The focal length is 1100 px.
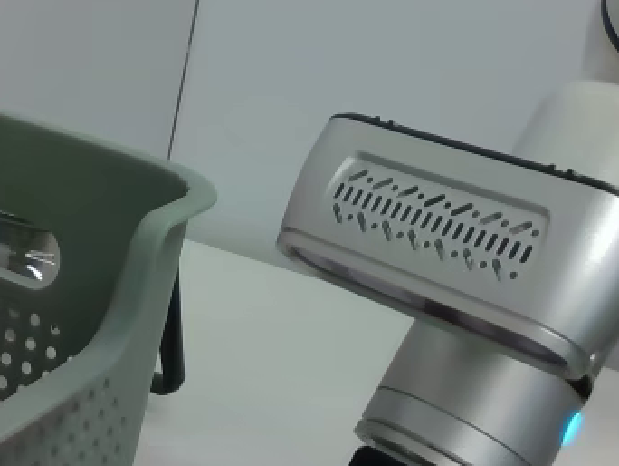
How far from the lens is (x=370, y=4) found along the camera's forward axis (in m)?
0.917

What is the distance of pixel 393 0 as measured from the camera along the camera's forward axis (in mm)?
913

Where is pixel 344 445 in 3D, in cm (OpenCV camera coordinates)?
(2.0, 12.3, 64.8)

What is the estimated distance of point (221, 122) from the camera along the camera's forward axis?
969 mm

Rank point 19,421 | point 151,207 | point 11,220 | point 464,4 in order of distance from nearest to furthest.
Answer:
point 19,421 < point 151,207 < point 11,220 < point 464,4

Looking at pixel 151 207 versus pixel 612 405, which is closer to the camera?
pixel 151 207

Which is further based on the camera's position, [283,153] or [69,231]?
[283,153]

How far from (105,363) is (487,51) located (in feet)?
2.173

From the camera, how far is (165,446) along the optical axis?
0.595 metres

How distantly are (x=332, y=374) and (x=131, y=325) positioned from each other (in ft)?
1.455

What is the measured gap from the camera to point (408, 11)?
913mm

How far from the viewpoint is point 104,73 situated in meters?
0.831

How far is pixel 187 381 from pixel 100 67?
27.2cm

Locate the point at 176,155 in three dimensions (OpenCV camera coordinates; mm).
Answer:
(-119, -70, 985)

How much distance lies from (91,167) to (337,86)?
559 millimetres

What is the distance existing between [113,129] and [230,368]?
25.4 centimetres

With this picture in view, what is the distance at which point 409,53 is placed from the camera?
3.022ft

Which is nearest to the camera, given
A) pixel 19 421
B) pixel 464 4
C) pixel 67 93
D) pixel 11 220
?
pixel 19 421

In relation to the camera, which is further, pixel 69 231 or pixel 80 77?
pixel 80 77

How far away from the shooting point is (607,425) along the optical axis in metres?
0.772

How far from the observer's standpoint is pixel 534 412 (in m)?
0.340

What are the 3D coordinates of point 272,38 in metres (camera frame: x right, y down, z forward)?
(-0.032, -0.166, 0.941)
